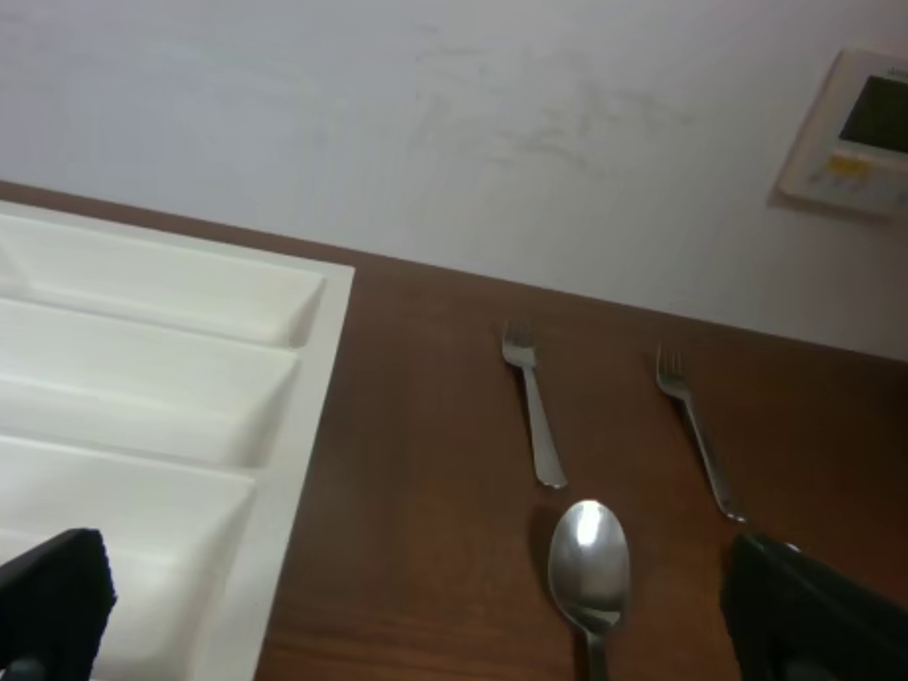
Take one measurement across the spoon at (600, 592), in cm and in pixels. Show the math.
Physical size ~ 3.6 cm
Endpoints: (552, 592), (628, 592)
Apparent size = 628 - 552 = 76 px
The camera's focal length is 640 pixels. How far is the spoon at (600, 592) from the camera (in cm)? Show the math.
Distance = focal length * physical size / apparent size = 640 * 3.6 / 76 = 30.3 cm
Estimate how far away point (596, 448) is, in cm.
41.9
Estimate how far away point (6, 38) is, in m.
0.538
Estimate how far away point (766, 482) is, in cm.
42.6
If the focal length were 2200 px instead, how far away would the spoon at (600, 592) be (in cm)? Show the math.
Distance = focal length * physical size / apparent size = 2200 * 3.6 / 76 = 104.2 cm
